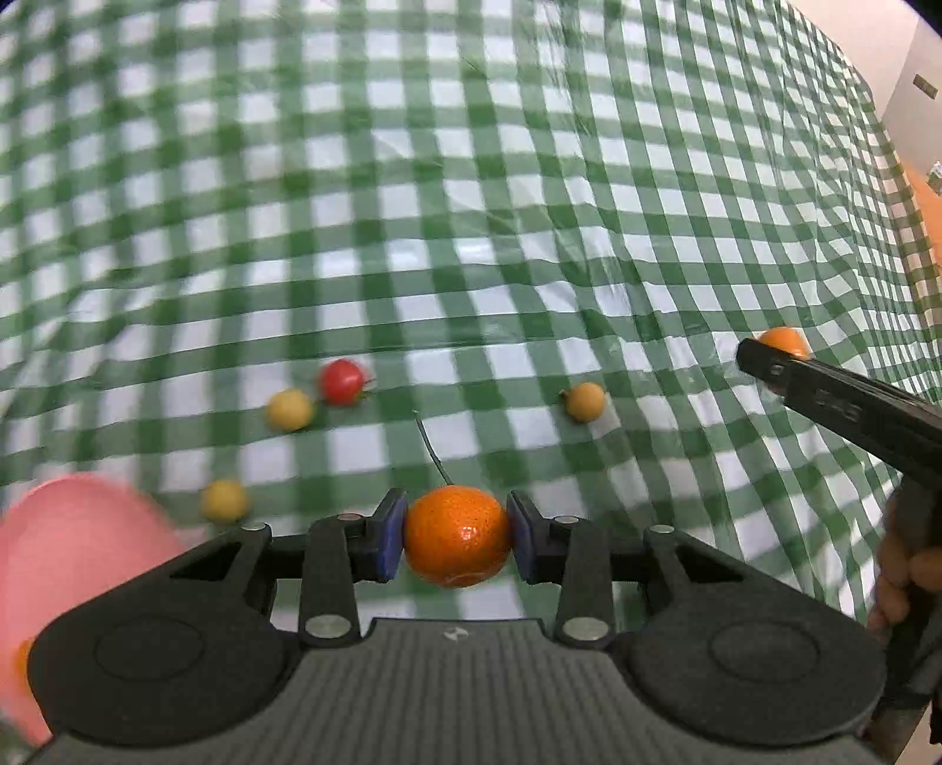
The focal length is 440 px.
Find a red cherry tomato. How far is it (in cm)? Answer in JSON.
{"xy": [342, 381], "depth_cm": 27.9}
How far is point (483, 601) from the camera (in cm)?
22.9
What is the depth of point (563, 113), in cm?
38.3
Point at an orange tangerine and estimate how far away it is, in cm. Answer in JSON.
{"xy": [457, 536], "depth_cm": 11.6}
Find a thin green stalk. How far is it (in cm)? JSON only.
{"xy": [429, 446], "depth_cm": 28.3}
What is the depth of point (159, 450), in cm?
24.9
